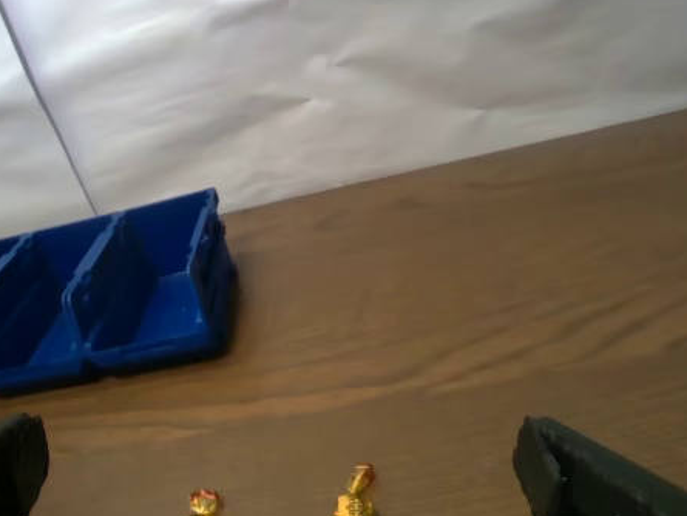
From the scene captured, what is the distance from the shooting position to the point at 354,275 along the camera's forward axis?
17.54 inches

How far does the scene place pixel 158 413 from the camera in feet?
1.12

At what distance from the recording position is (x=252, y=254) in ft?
1.69

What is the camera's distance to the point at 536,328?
351 millimetres

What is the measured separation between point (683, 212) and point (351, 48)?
33.5 cm

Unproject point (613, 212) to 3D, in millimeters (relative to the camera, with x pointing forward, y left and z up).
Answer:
(455, -226, 38)

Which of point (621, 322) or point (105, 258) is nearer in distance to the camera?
point (621, 322)

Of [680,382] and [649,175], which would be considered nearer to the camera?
[680,382]

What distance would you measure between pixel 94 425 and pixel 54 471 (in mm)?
40

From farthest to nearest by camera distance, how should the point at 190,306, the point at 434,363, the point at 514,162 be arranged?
1. the point at 514,162
2. the point at 190,306
3. the point at 434,363

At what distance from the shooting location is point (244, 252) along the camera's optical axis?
521 mm

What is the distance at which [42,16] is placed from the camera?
476mm

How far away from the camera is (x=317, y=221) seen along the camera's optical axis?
21.67 inches

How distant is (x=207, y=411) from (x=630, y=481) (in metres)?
0.30

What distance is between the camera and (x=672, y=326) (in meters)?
0.33

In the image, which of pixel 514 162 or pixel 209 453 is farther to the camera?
pixel 514 162

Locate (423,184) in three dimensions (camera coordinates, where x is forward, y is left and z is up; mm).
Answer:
(577, -87, 82)

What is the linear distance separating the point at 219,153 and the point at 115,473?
0.37 meters

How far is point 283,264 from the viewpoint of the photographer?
0.48 m

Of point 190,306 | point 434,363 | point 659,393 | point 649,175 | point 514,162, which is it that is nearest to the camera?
point 659,393

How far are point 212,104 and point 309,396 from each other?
1.146 feet

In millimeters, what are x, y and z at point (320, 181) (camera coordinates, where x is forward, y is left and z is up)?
(608, 29, 91)

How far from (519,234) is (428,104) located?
0.20 metres
